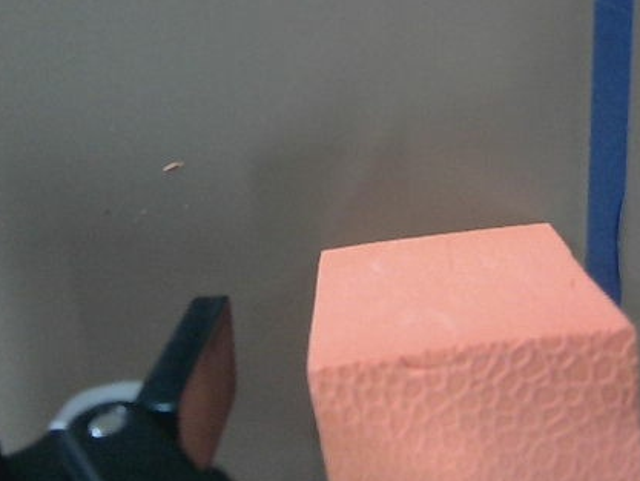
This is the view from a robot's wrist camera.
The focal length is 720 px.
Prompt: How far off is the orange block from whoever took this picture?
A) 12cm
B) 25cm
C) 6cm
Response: A

